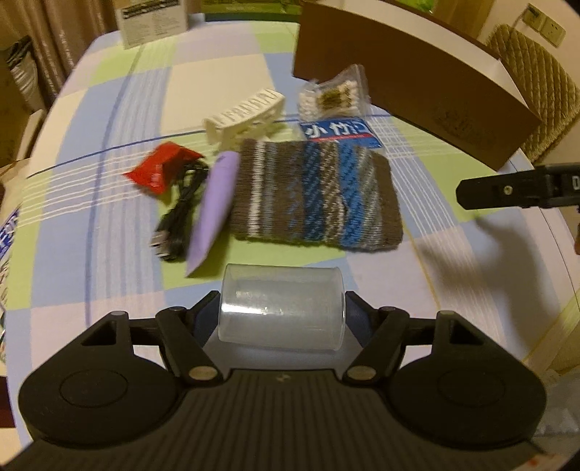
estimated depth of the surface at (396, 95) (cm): 30.1
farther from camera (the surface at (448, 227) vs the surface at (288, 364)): surface at (448, 227)
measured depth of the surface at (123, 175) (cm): 24.0
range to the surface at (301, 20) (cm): 26.0
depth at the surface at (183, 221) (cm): 20.1
